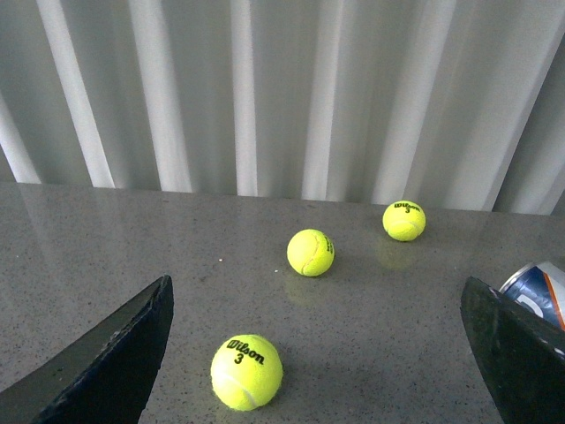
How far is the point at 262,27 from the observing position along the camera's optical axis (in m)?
0.538

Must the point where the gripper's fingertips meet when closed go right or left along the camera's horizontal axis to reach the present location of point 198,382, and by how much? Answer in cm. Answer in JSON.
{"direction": "left", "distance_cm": 9.5}

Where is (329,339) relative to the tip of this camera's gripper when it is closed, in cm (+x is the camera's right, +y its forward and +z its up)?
(4.8, 31.6, -12.4)

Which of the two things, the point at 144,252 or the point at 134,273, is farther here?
the point at 144,252

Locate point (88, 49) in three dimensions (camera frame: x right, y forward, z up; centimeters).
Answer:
(-31.5, 56.9, 27.3)

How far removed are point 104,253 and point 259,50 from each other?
396 mm

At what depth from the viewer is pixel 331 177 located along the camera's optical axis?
680 mm

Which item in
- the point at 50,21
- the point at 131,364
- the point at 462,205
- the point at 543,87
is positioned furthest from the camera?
the point at 462,205

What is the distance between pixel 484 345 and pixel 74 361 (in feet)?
0.308

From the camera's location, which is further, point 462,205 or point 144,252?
point 462,205

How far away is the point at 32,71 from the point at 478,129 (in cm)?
79.9

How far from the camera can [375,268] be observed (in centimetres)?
54.1

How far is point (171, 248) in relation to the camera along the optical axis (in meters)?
0.555

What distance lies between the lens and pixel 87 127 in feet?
2.087

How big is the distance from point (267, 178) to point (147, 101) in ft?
0.844

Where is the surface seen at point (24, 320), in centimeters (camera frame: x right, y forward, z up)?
(-30.8, 41.7, -12.3)

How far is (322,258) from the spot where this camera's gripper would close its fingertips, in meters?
0.387

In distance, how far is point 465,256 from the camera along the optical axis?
0.582m

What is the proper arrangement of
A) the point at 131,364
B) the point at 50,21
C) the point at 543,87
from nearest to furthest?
the point at 131,364 < the point at 50,21 < the point at 543,87

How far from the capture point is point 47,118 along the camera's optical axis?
66.6 centimetres

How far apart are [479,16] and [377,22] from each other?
0.156 m

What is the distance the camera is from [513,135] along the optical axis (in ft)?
2.016

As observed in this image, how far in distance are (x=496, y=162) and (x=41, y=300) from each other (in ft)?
2.492

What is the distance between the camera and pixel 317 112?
0.616 metres

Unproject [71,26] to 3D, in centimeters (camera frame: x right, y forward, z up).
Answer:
(-32.6, 53.8, 29.3)

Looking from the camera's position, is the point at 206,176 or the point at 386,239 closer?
the point at 386,239

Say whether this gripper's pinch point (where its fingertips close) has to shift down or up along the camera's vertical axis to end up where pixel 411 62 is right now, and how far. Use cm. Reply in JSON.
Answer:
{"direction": "up", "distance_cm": 27.3}
